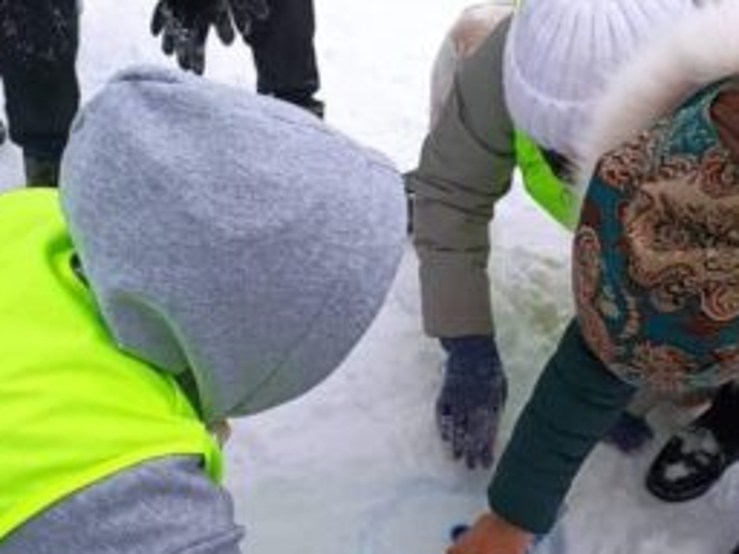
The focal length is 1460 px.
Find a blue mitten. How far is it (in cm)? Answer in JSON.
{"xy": [471, 396], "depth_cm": 185.6}
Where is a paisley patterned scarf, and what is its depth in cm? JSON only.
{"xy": [714, 258], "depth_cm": 125.7}
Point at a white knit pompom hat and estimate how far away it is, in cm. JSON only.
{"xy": [590, 21], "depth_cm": 149.1}
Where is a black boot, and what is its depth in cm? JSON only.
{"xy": [697, 463], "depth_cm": 184.3}
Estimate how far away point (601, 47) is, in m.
1.495
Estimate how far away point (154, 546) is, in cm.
117.9
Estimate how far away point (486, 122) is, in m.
1.724
